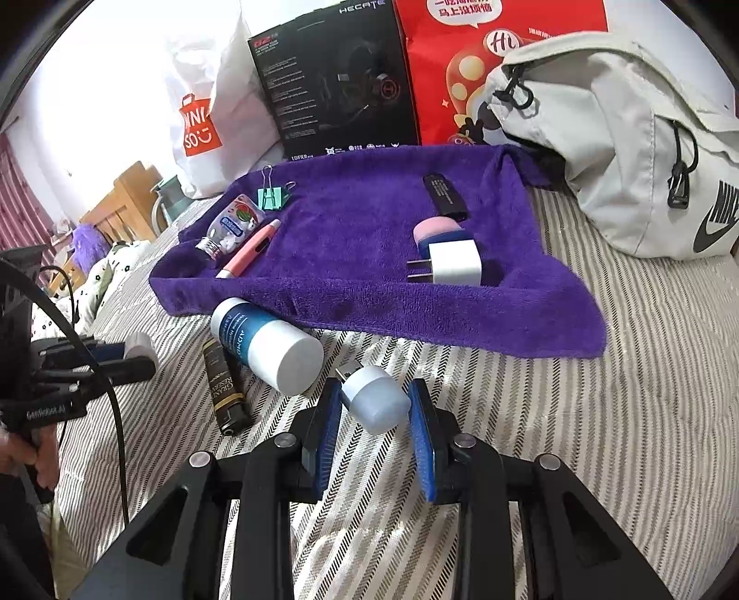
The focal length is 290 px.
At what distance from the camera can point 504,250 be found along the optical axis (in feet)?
0.60

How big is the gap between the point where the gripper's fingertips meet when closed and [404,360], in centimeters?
3.2

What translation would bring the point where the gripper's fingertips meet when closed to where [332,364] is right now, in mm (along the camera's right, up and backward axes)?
(-26, 7, -34)

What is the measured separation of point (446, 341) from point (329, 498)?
0.338 feet

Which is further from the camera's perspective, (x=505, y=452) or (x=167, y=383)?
(x=167, y=383)

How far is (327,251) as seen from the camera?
22.4 cm

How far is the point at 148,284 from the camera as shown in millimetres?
295

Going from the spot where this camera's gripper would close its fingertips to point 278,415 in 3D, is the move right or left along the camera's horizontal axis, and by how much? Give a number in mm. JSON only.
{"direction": "left", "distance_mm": 57}

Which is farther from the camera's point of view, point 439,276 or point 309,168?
point 309,168

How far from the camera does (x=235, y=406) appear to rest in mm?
146

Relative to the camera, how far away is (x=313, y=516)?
10.9 cm

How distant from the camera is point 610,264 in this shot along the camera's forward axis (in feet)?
0.54

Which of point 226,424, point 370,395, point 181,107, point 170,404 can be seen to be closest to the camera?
point 370,395

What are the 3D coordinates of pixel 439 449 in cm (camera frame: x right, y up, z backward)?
(1.8, -3.8, -7.2)

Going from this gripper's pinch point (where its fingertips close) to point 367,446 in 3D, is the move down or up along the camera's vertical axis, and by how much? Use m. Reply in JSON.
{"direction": "down", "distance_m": 0.029}

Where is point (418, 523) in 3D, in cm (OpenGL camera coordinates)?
(1.9, -9.3, -10.0)

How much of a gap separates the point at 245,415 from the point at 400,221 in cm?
18.8

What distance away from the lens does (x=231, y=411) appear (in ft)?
0.47

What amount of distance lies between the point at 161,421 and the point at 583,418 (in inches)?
10.74

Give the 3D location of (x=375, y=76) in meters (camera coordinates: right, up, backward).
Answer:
(0.000, 0.280, -0.248)

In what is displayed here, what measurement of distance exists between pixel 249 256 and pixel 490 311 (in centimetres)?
20.8

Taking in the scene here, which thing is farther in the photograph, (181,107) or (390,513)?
(181,107)

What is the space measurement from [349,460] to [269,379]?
5.7 centimetres

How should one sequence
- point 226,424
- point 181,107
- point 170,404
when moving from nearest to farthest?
point 226,424 → point 170,404 → point 181,107

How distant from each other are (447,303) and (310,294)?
7.5 cm

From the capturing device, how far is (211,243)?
0.24 m

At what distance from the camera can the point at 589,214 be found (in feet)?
0.60
